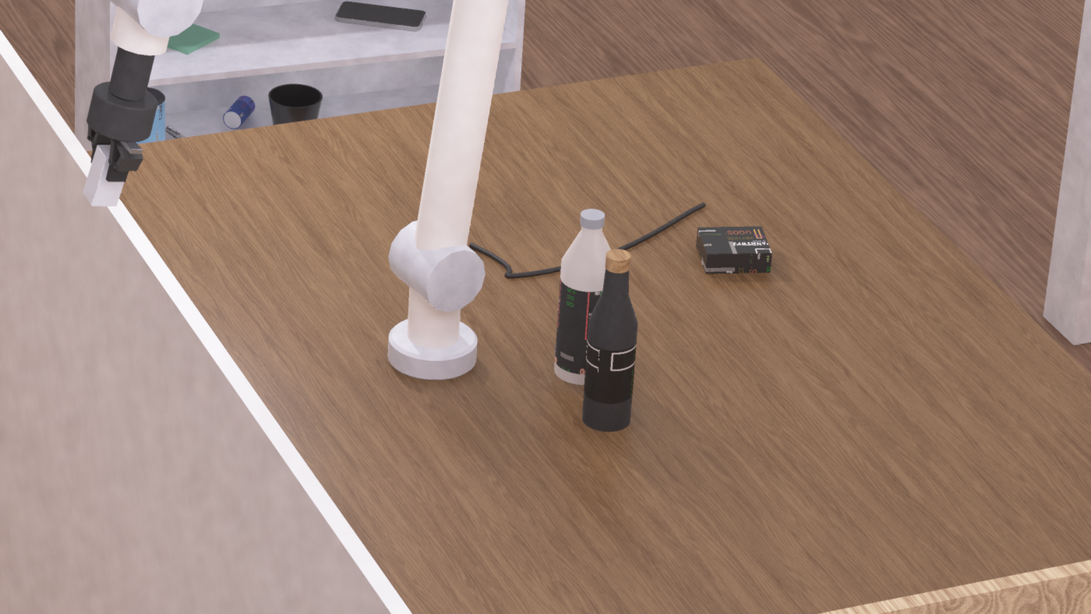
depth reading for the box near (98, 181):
15.5 feet
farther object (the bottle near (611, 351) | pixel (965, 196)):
pixel (965, 196)
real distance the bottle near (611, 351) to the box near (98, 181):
2.2 feet
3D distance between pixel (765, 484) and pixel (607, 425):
0.7 feet
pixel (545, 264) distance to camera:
17.6 feet
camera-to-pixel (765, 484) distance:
16.1 feet
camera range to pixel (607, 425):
16.4 feet
